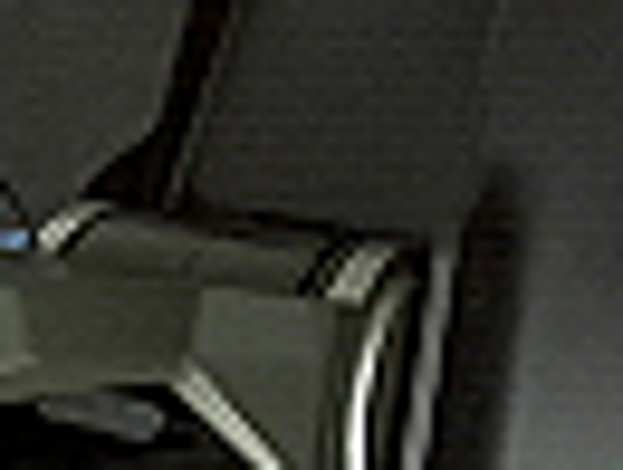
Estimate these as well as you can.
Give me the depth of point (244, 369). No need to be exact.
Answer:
30 cm from the camera.
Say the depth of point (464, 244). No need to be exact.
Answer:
That's 41 cm.
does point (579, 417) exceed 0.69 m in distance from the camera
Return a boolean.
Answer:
False
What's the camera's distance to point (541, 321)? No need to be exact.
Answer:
I'd say 39 cm.
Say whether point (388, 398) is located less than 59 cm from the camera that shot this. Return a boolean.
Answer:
True
